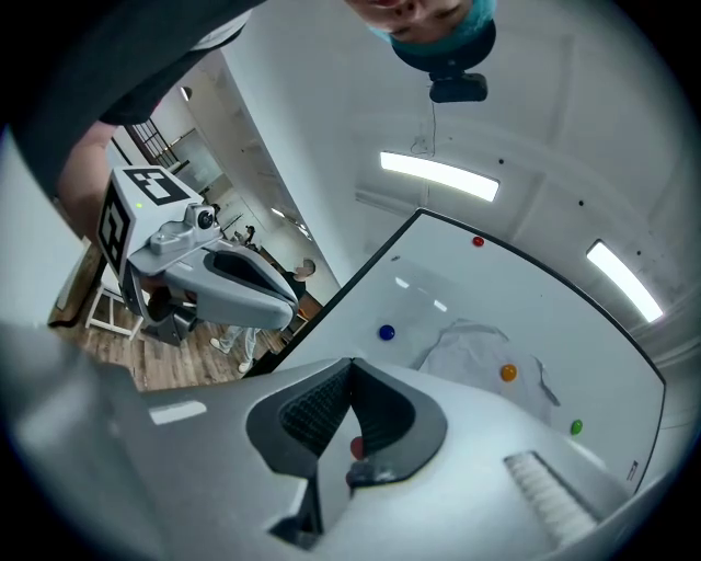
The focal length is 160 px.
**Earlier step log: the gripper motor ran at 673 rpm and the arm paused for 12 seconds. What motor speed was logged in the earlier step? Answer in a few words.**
673 rpm

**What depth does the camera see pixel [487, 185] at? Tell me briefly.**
Measured from the camera, pixel [487, 185] is 1.07 metres away.

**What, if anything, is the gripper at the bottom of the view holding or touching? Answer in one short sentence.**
It doesn't appear to be holding anything.

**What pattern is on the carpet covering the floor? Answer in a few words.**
No carpet; the floor is wood-look.

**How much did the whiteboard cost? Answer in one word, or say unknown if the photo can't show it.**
Unknown

